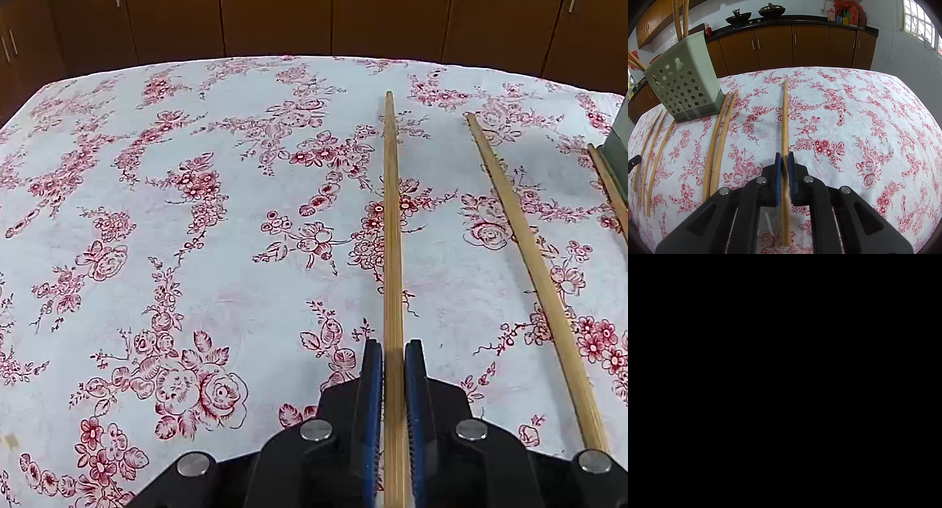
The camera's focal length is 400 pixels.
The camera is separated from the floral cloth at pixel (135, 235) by 175 millimetres.
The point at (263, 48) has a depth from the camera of 1272 millimetres.
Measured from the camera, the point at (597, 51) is 1031 millimetres away.
